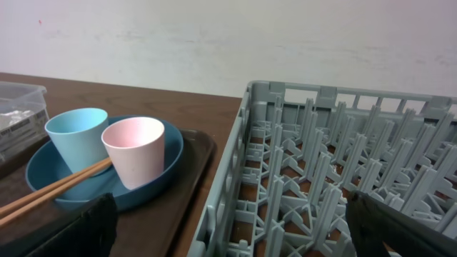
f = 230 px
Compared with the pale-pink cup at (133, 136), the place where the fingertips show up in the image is lower.
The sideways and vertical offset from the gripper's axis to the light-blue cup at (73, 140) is 193 mm to the left and 64 mm down.
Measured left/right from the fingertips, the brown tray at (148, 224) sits 96 mm to the left.
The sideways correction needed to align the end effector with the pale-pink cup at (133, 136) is 131 mm to the left.
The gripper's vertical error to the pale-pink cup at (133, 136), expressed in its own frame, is 75 mm down.
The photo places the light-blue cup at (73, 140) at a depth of 289 mm.
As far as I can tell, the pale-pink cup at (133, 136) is 324 mm from the camera.
